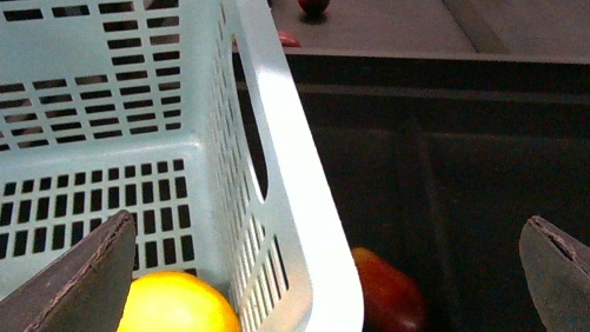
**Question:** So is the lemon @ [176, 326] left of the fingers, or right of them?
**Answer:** It's left for the lemon @ [176, 326].

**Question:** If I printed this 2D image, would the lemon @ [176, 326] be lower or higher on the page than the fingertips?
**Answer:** The lemon @ [176, 326] is lower in the 2D image.

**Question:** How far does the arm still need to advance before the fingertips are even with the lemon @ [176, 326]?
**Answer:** 98 mm ahead.

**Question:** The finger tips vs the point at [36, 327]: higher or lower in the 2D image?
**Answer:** The finger tips are higher in the 2D image.

